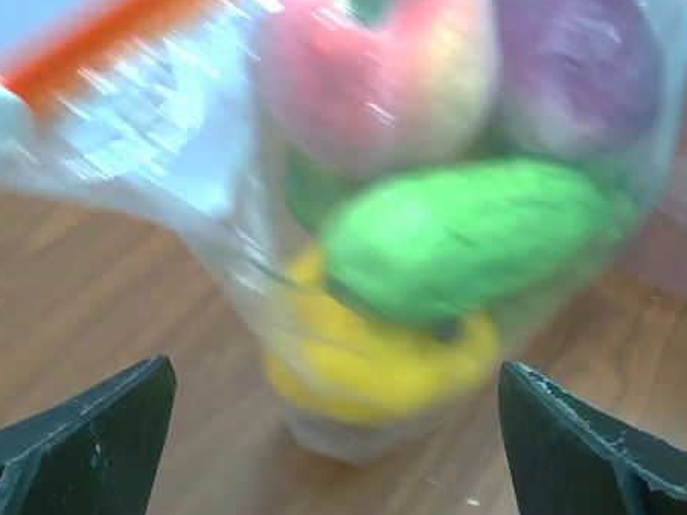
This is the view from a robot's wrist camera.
Q1. What is the depth value of point <186, 367>?
A1. Approximately 37.6 cm

Q2. what is distance of point <92, 221> to the camera
A2. Approximately 44.7 cm

Q3. Estimate how far from the lens point <185, 471> is.
A3. Approximately 33.7 cm

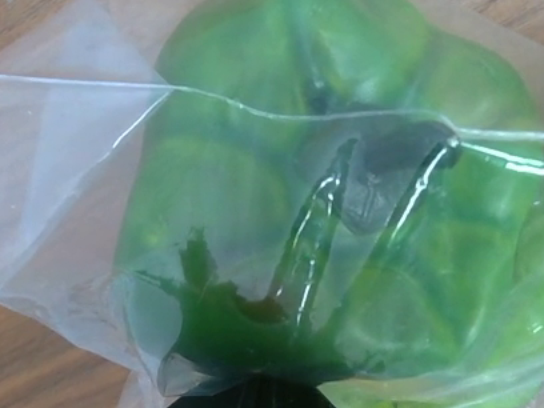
Q4. What is the depth value of point <68, 260>?
A4. Approximately 17.2 cm

Q5. what is distance of point <15, 407> to the camera
A5. Approximately 19.5 cm

Q6. Estimate how far from the lens point <534, 386> is.
A6. Approximately 17.4 cm

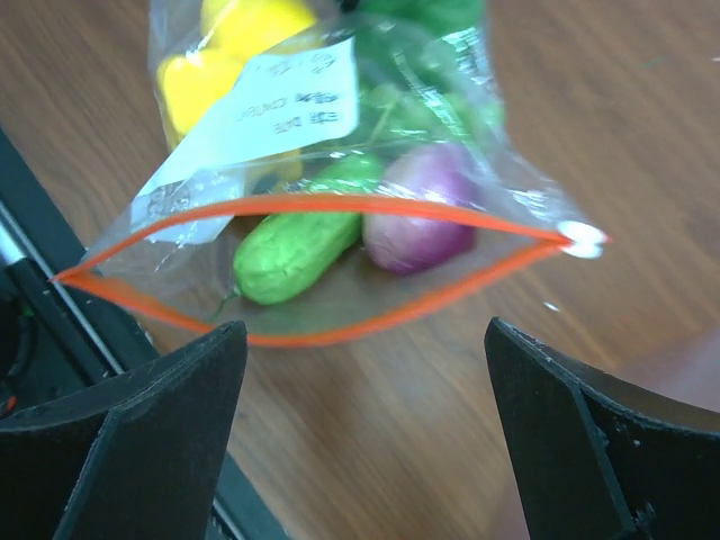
Q7. What is the depth value of point <561, 350>?
A7. Approximately 30.6 cm

Q8. what is distance of point <71, 233> to the camera
A8. Approximately 28.1 cm

Q9. Estimate how far from the lens point <74, 98> is.
A9. Approximately 29.5 cm

